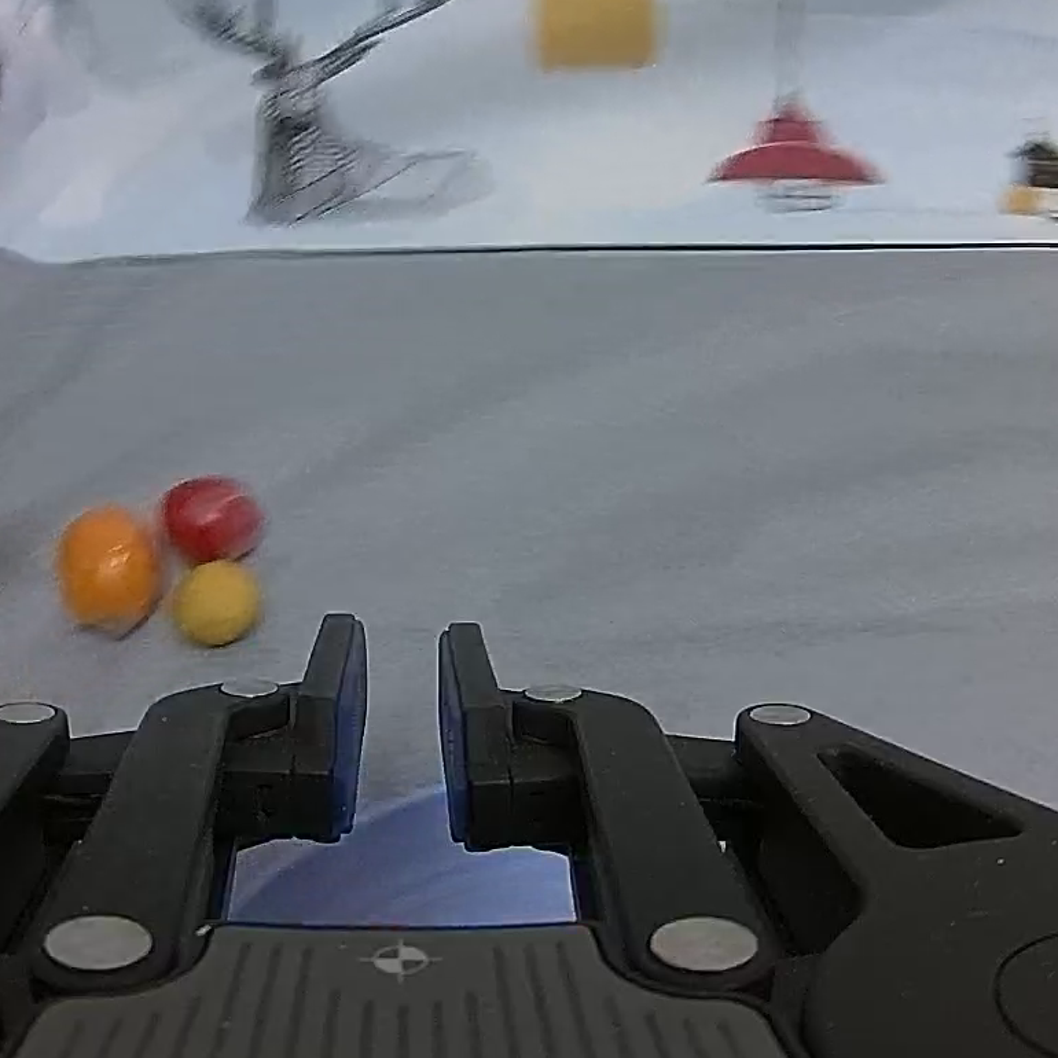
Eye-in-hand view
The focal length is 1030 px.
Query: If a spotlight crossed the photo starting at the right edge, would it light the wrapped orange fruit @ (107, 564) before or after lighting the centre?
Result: After.
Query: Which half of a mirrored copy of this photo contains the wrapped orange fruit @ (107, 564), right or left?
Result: Right.
